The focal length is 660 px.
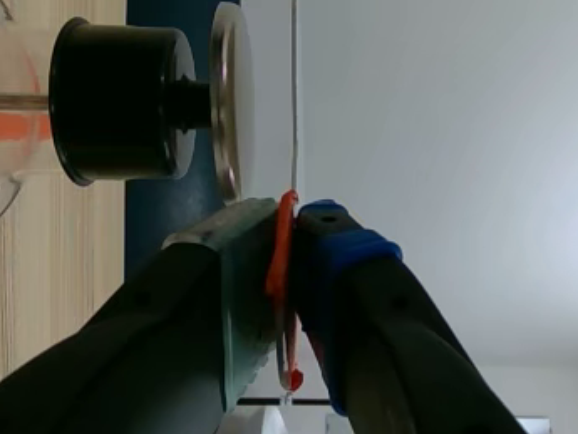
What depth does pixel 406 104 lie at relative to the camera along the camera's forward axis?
4.174ft

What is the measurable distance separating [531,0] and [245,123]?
103.6 centimetres

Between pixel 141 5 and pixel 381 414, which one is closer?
pixel 381 414

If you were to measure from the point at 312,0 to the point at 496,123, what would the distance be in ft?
1.542

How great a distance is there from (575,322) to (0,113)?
7.195 ft

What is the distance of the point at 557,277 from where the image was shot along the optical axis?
1817 millimetres

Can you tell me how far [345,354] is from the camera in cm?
10.2

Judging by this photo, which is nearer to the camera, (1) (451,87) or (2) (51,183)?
(2) (51,183)

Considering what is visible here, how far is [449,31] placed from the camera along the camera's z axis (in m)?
1.104

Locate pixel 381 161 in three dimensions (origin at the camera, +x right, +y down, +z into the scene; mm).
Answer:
(204, -122, 1435)

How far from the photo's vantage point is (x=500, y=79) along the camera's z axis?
1.192 meters

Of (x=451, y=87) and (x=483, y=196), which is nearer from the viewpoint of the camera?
(x=451, y=87)

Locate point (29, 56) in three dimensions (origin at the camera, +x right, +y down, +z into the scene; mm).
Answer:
(-54, -34, 141)

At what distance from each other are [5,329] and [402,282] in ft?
1.054

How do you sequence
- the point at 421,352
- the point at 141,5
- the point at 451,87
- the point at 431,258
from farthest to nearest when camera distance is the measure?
the point at 431,258 > the point at 451,87 > the point at 141,5 > the point at 421,352

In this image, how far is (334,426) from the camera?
2.535 metres

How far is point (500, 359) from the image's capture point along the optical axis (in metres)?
2.383

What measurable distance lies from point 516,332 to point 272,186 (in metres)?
1.119

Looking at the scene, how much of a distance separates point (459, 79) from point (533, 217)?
0.527m

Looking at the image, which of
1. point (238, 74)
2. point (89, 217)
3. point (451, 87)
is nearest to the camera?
point (238, 74)

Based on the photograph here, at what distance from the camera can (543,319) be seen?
80.91 inches

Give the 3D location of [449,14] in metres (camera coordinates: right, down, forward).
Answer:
(0.270, -0.341, 1.075)

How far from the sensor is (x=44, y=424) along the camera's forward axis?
67 millimetres
